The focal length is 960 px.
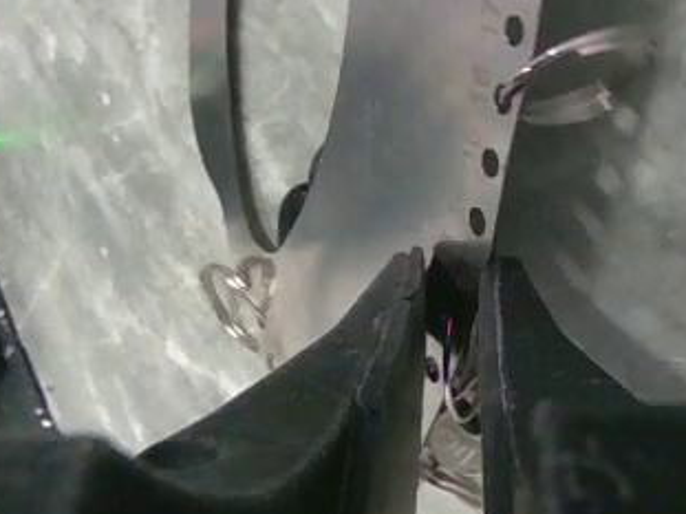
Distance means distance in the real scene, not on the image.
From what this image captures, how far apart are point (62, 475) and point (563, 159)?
118 millimetres

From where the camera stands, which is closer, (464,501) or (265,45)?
(464,501)

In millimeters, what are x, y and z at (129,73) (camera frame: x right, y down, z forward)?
(-54, -47, 253)

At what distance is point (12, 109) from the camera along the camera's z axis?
1.047 feet

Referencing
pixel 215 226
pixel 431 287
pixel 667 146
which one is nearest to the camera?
pixel 667 146

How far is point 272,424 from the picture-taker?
88 mm

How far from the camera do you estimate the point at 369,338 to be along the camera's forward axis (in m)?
0.111

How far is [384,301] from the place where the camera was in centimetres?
12.7

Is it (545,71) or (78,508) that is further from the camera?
(545,71)

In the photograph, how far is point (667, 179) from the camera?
5.20 inches

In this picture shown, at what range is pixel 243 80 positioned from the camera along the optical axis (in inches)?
8.37

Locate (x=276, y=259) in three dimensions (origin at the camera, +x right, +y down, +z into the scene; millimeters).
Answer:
(-13, 0, 213)

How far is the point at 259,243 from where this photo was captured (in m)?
0.218

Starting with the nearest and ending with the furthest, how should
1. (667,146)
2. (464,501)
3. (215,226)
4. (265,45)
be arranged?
(667,146)
(464,501)
(265,45)
(215,226)

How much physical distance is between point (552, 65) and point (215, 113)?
4.05 inches

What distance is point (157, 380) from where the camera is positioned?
0.897ft

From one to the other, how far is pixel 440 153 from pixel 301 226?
54 millimetres

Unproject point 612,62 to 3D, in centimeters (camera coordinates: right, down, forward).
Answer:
(3.9, -2.8, 13.2)

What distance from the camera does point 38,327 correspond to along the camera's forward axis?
0.335 metres

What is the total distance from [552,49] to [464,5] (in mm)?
18

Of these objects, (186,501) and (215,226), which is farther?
(215,226)

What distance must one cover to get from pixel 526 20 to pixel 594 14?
0.041ft
